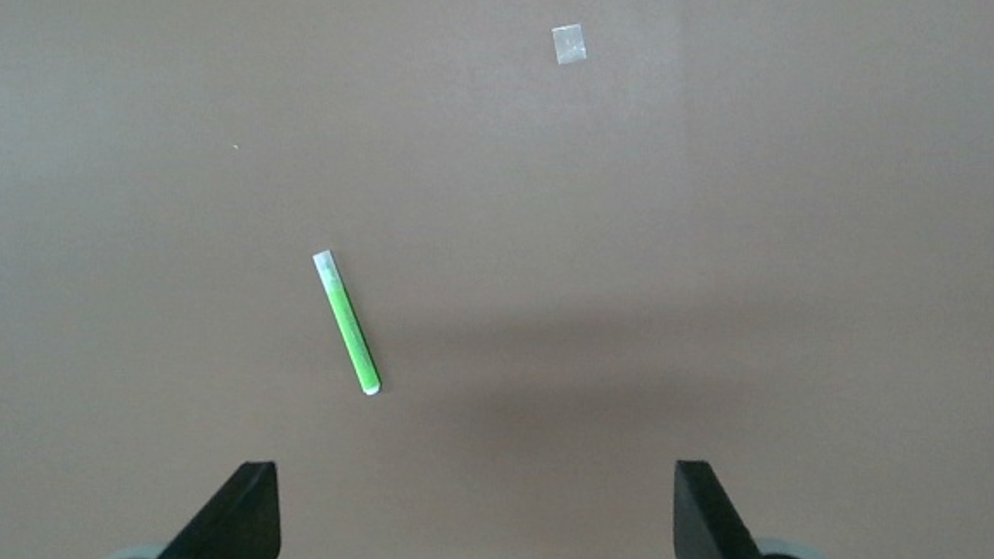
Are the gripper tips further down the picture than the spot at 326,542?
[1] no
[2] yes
[1]
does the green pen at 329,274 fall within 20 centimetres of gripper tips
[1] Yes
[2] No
[2]
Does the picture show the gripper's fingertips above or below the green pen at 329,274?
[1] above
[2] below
[2]
